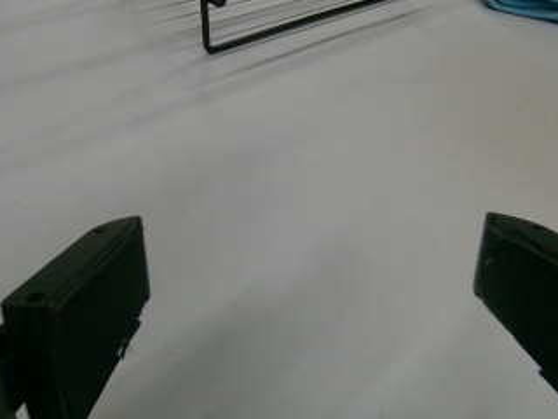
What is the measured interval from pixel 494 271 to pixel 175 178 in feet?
0.44

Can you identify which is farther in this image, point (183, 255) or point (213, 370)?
point (183, 255)

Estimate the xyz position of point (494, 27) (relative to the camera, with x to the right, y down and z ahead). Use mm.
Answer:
(175, -148, 308)

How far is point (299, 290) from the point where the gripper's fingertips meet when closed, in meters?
0.04

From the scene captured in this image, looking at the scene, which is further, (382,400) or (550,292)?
(382,400)

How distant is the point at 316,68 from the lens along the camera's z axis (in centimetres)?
24.3

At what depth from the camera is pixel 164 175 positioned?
175 mm

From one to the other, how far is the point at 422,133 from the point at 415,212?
5.9cm

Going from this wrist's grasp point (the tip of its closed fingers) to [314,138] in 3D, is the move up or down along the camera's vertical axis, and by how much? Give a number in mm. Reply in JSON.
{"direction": "up", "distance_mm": 45}

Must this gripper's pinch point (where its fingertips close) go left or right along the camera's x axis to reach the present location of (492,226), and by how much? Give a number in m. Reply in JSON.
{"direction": "right", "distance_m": 0.039}

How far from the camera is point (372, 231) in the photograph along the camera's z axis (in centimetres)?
16.9

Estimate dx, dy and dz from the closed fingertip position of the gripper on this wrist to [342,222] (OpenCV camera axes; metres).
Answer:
(0.021, -0.002, 0.056)

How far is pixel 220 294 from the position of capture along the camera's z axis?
0.14 metres

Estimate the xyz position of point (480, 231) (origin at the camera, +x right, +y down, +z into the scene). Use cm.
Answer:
(9.3, 1.0, 17.6)

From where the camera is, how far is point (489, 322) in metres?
0.15

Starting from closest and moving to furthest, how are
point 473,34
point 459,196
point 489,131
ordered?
point 459,196, point 489,131, point 473,34

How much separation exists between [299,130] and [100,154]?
0.10 meters

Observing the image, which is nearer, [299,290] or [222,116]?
[299,290]

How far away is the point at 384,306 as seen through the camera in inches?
5.81

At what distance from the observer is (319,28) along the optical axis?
0.28m

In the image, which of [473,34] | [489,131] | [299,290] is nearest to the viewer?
[299,290]

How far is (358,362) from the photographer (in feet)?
0.44

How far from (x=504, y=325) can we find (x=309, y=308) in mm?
72

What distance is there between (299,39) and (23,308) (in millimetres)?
249

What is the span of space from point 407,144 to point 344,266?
0.09 meters

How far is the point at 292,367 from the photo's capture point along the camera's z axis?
130 mm

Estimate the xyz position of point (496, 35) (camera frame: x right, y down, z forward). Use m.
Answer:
(0.171, -0.137, 0.300)
